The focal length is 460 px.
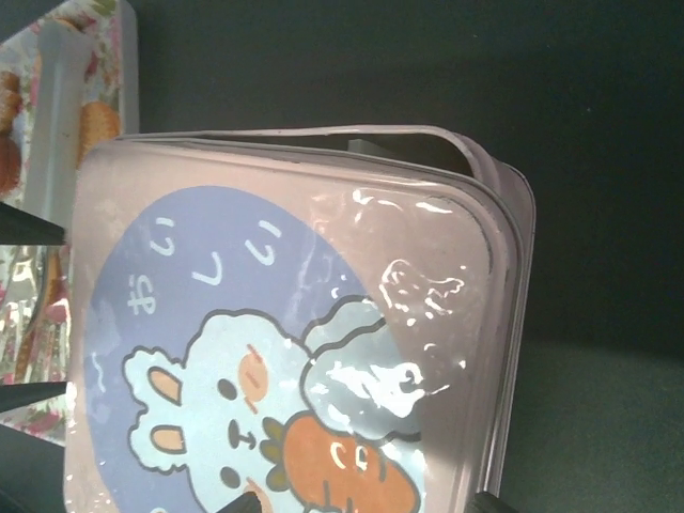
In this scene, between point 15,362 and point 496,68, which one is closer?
point 496,68

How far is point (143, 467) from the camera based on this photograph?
7.36 inches

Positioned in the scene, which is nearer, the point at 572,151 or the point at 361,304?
the point at 361,304

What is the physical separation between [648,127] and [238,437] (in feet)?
0.546

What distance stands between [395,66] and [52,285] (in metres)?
0.261

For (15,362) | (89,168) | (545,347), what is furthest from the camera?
(15,362)

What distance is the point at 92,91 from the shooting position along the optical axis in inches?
12.35

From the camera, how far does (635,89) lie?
14.3 cm

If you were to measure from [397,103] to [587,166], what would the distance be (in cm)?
7.9

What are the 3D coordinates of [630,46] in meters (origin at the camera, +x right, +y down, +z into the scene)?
(0.093, -0.067, 0.144)

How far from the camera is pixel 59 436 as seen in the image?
1.060 feet

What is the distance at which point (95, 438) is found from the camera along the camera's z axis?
20.4 cm

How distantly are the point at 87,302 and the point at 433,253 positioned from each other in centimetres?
16.0

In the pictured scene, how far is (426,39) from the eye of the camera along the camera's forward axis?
184 mm

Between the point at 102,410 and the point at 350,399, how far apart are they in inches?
5.12

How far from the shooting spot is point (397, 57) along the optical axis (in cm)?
19.1

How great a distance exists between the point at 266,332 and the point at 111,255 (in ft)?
0.284

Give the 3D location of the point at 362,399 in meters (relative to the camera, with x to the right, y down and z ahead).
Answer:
(0.006, 0.039, 0.126)

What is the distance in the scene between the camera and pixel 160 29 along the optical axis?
0.920 feet

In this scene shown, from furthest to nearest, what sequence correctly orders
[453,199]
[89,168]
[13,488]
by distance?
[13,488], [89,168], [453,199]

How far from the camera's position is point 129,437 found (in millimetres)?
191

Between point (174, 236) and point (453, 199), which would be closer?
point (453, 199)

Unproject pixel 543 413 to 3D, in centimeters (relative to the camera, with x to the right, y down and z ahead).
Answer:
(7.1, 5.5, 15.9)
